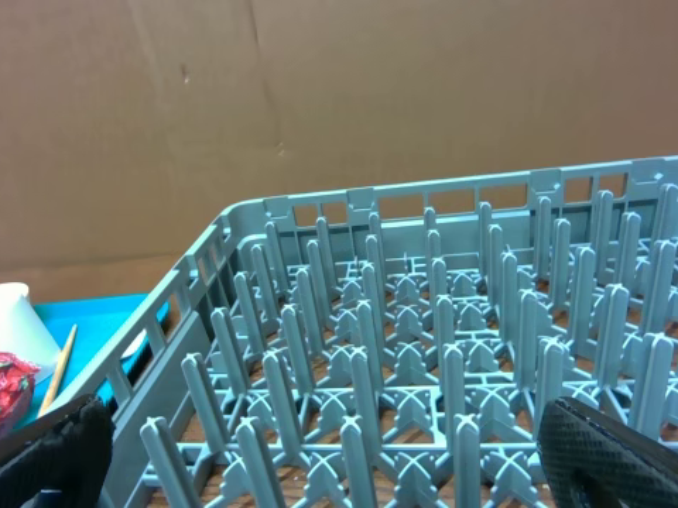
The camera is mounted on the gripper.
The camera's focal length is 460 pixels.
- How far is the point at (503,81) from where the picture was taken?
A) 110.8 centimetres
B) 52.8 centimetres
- B)
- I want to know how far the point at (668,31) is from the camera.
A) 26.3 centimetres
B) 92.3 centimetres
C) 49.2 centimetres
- C)
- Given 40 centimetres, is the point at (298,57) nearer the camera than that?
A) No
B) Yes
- A)
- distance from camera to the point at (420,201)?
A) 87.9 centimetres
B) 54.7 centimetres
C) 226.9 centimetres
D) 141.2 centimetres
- B)
